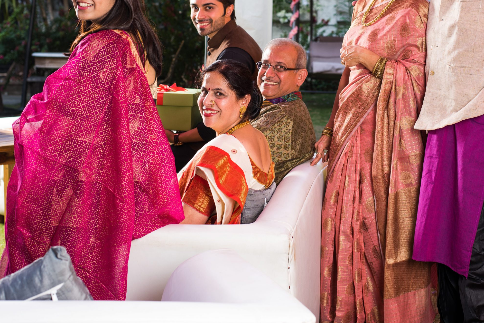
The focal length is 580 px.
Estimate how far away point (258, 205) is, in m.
1.840
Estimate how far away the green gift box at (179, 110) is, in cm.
295.9
